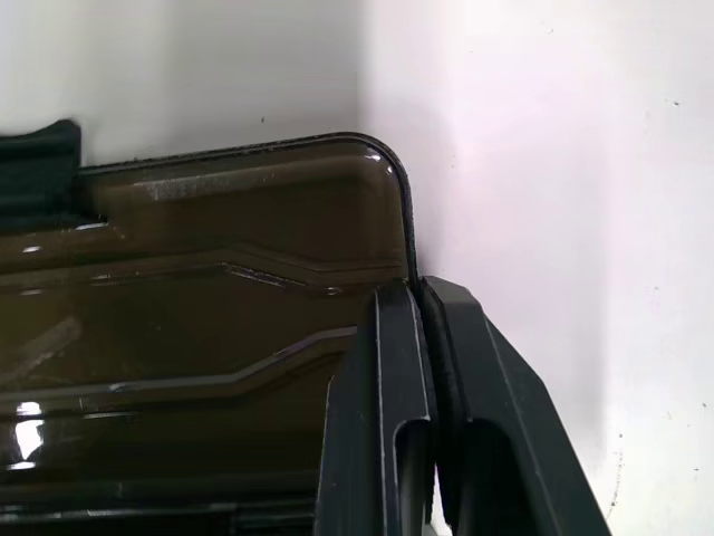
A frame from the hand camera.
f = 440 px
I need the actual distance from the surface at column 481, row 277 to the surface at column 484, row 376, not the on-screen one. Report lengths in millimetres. It comes to 48 mm.
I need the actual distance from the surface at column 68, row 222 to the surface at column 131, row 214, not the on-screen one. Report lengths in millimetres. It comes to 16 mm.
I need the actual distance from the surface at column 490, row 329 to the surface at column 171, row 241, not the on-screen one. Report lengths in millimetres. It comes to 76 mm.
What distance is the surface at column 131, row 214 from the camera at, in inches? Looks like 4 in.
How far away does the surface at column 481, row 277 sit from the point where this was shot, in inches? Looks like 4 in.
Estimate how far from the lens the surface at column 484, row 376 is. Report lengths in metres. That's 0.06 m.
